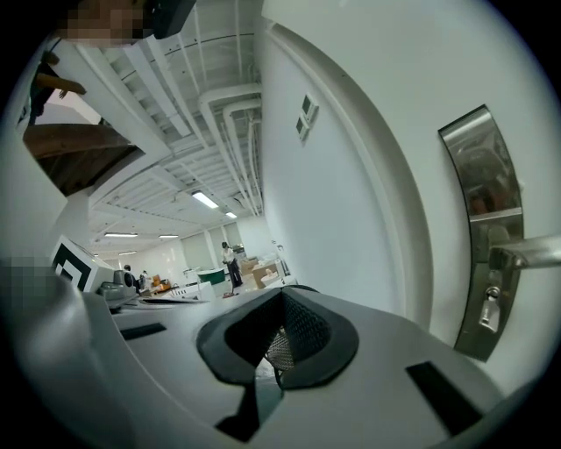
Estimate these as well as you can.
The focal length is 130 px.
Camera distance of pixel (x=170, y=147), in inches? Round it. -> It's roughly 46 in from the lens.
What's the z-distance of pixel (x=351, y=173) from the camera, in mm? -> 340 mm.
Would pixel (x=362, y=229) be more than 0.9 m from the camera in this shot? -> no
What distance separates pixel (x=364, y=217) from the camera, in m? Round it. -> Somewhere near 0.35 m.
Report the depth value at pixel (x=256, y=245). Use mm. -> About 4429 mm from the camera.
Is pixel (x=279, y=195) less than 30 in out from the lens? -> no
